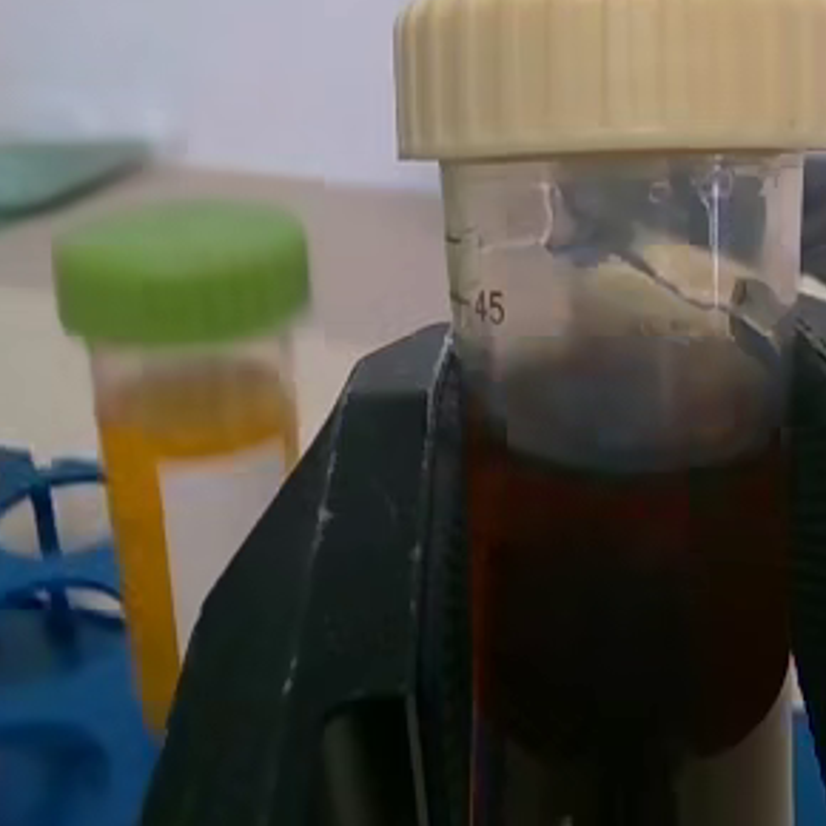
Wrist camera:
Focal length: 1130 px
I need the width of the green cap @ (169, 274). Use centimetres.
3.1

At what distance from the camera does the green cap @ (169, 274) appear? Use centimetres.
14.2

